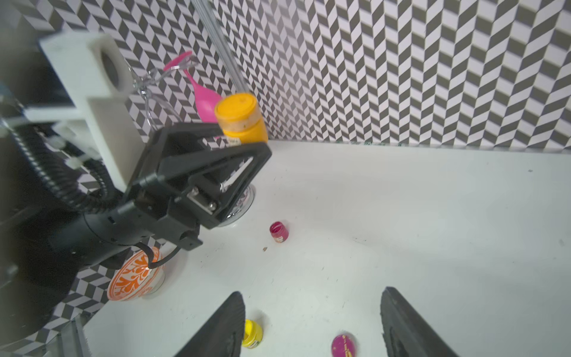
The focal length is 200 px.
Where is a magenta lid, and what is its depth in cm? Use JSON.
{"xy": [343, 344], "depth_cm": 27.4}
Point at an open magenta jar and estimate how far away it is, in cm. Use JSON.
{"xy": [278, 231], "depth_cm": 41.4}
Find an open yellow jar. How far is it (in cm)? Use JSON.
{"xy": [252, 332], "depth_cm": 30.2}
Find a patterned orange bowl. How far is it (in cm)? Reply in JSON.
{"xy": [136, 278], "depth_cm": 44.8}
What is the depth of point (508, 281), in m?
0.270
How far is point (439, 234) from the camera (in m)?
0.345
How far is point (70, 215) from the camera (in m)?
0.151
